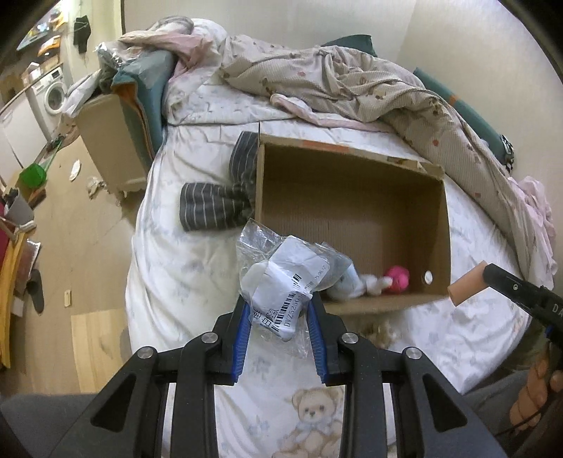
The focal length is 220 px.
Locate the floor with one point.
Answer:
[52,229]

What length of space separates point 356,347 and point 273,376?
0.732ft

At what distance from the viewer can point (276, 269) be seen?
0.108 meters

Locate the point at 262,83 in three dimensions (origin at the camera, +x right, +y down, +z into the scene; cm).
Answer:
(-5.6, -52.3, 58.8)

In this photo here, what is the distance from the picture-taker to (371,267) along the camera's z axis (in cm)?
32.9

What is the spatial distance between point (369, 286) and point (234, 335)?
269 mm

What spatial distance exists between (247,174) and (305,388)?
365mm

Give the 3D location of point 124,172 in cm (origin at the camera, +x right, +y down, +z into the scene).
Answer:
(-66.5, -28.9, 72.4)

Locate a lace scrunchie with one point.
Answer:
[381,329]

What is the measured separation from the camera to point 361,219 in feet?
1.112

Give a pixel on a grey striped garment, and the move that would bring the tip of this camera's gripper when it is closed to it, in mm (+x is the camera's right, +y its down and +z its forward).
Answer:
(214, 208), offset (-104, -86, 207)

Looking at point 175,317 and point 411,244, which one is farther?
point 411,244

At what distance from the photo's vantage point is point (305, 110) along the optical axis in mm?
582

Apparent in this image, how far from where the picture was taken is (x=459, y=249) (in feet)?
1.262

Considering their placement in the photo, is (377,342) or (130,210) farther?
(130,210)

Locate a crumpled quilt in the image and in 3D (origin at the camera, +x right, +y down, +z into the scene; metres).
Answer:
(352,81), at (0.257, -0.558, 0.584)

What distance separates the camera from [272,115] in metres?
0.566

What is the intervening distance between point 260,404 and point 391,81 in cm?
90.2

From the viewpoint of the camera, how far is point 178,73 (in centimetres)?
42.4

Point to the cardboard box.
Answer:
[348,150]

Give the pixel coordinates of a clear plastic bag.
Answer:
(285, 282)

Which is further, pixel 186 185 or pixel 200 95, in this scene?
pixel 200 95

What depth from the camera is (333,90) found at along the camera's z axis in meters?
0.589
